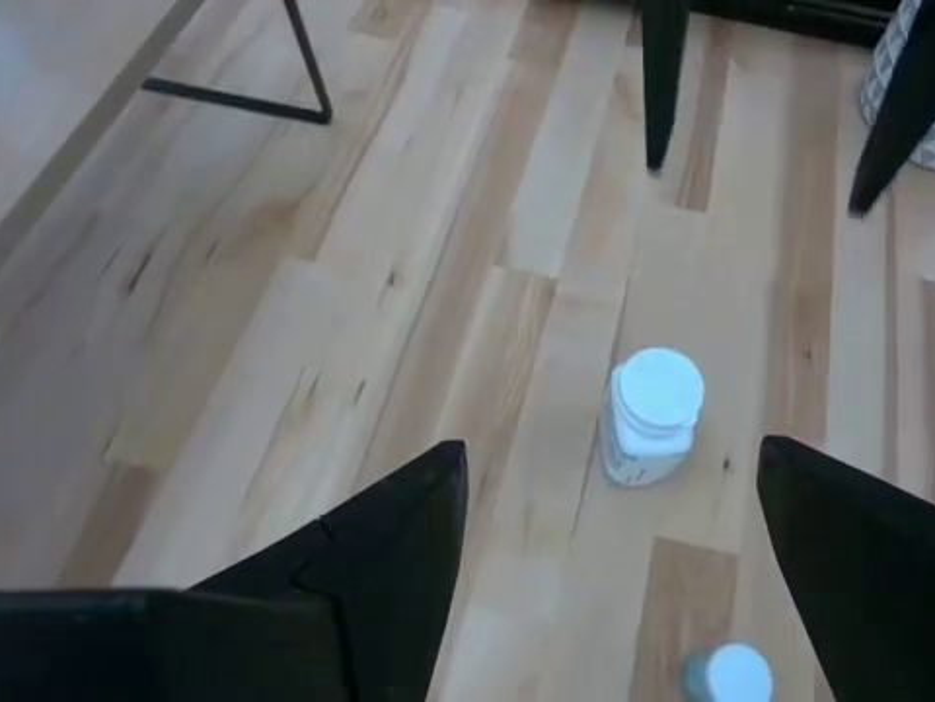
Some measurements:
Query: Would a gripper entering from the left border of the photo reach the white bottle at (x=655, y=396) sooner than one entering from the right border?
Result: No
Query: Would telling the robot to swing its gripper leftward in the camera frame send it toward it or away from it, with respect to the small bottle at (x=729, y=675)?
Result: Away from it
